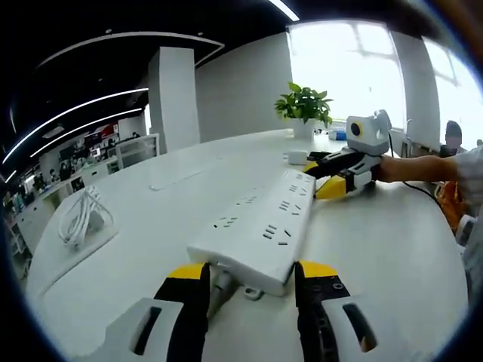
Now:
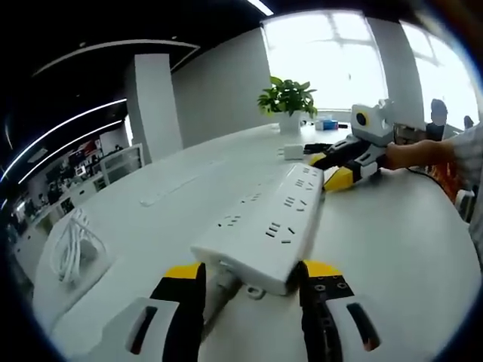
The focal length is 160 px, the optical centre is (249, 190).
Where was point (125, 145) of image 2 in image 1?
[142, 134]
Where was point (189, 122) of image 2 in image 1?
[208, 118]
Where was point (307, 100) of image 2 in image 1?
[323, 109]
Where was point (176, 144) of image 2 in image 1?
[194, 138]
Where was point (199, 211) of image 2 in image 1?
[198, 201]
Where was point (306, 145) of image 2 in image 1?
[311, 153]
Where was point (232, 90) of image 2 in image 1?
[253, 91]
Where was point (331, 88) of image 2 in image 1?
[351, 100]
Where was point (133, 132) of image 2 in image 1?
[152, 121]
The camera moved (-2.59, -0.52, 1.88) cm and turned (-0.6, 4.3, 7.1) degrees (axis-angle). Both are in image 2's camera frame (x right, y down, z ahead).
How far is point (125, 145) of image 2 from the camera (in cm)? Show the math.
Match in image 1: (142, 134)
Lens distortion: too large to triangulate
Depth by eye: about 358.5 cm
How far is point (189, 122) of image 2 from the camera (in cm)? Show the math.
Match in image 1: (208, 118)
Lens distortion: too large to triangulate
Depth by eye: about 304.5 cm
